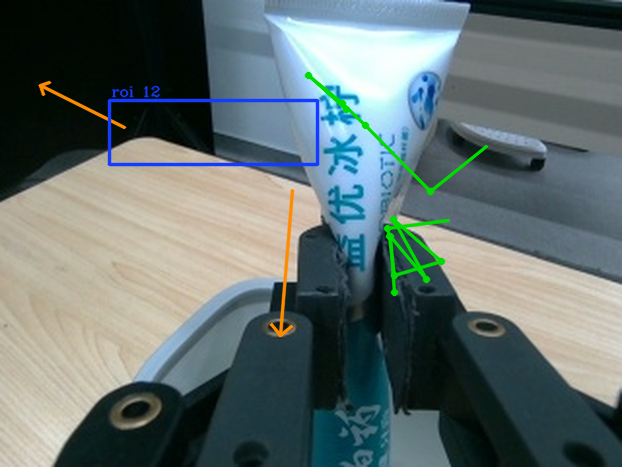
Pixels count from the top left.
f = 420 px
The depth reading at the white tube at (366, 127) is nine centimetres.
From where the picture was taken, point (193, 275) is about thirty-three centimetres away.
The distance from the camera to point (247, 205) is forty-one centimetres.
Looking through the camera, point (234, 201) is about forty-two centimetres away.
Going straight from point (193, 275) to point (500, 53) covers one hundred fourteen centimetres.
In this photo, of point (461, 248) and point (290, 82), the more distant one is point (461, 248).
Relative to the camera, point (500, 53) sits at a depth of one hundred fourteen centimetres.
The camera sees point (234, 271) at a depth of thirty-four centimetres.
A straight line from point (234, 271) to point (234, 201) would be ten centimetres long.
